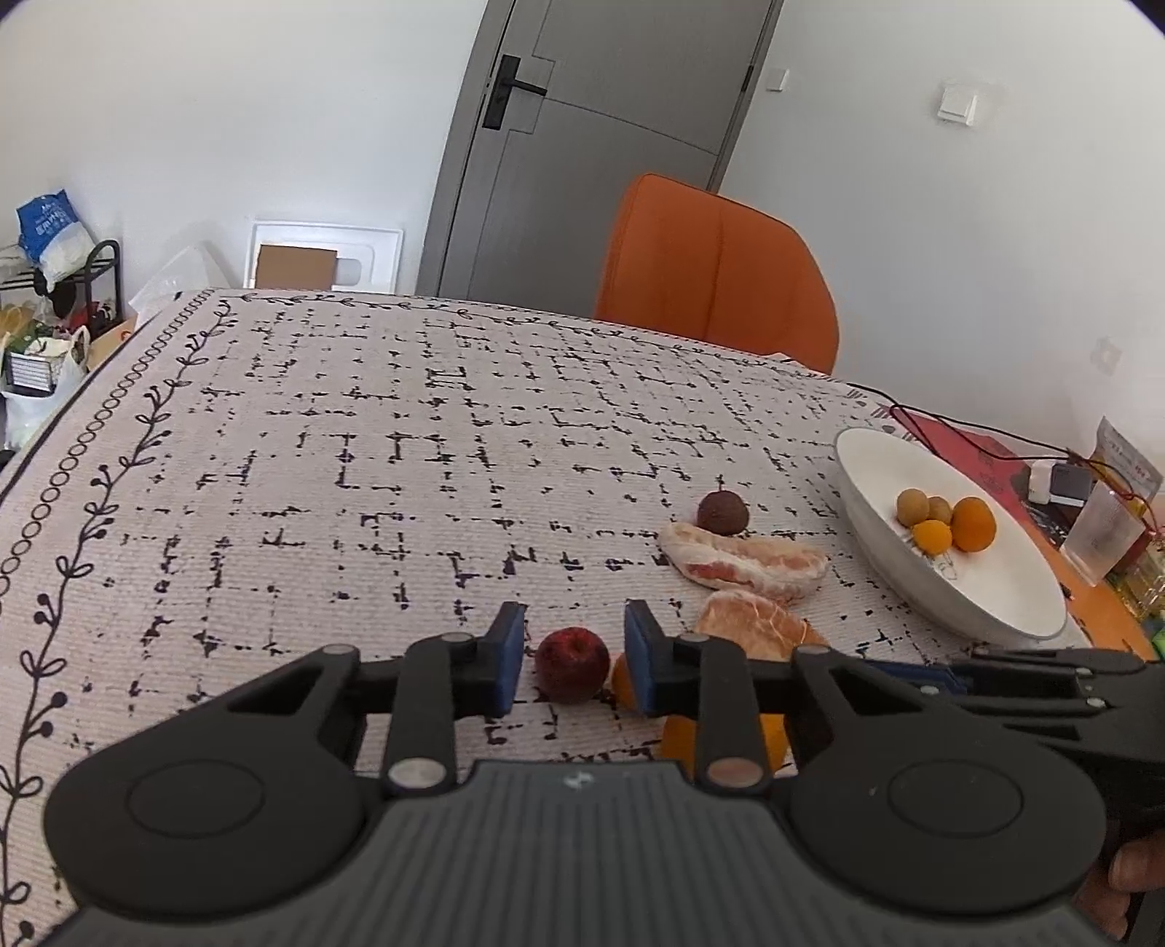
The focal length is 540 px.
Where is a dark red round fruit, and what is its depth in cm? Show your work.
Location: (572, 662)
Opposite edges: (535, 668), (609, 661)
Apparent size = √((609 − 535)² + (668 − 661)²) = 74 px
Real size ≈ 2.4 cm
Distance from the camera = focal length × real size / apparent size = 540 × 2.4 / 74 = 17.5 cm
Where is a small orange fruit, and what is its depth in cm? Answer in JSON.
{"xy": [973, 524], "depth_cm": 31.1}
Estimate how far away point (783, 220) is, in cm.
132.7
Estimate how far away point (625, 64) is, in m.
1.263
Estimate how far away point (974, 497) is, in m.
0.351
